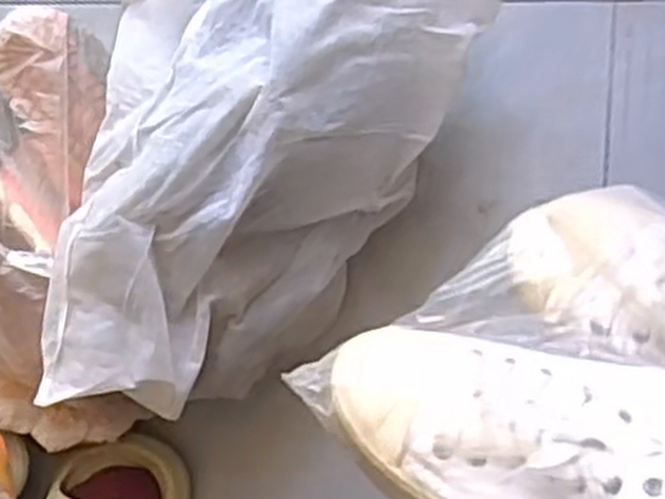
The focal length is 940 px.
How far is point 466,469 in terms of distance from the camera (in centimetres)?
47.4

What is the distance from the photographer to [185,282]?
573 millimetres

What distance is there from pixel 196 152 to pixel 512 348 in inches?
8.10

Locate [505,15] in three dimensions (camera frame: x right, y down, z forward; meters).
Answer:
(0.118, -0.162, 0.661)

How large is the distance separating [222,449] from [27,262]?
0.728ft

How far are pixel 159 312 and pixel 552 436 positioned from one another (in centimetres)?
23.3

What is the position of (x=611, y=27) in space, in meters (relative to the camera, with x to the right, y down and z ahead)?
(0.184, -0.148, 0.648)

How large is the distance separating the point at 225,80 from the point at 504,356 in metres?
0.22

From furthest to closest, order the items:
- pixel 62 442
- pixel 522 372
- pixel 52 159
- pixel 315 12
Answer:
pixel 62 442 > pixel 52 159 > pixel 315 12 > pixel 522 372

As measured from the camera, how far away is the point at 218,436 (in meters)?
0.72

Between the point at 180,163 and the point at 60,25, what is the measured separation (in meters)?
0.16

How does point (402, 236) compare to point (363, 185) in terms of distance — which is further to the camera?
point (402, 236)

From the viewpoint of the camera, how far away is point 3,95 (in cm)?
60.4

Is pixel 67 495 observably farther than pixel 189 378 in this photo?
Yes

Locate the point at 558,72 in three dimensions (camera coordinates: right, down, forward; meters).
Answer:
(0.154, -0.122, 0.665)

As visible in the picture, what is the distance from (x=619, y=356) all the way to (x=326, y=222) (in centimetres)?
21.2

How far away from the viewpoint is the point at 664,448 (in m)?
0.43

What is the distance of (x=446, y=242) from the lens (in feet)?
2.21

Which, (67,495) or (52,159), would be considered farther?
(67,495)

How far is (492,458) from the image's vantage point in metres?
0.47

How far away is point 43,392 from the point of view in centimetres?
56.2

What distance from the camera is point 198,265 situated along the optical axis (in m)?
0.57

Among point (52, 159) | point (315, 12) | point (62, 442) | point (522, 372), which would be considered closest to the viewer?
point (522, 372)
